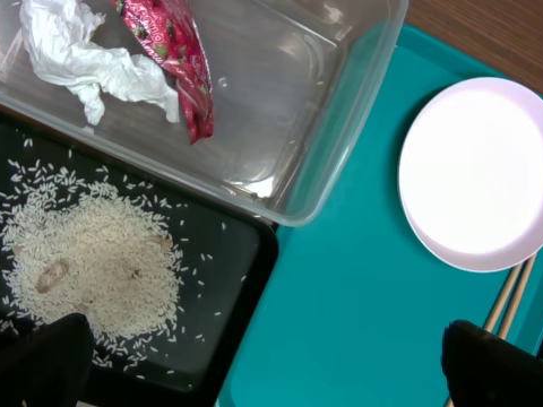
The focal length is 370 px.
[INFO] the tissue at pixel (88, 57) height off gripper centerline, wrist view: 5.2cm up
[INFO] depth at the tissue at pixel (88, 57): 26.9cm
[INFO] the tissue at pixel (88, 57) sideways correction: 13.4cm left
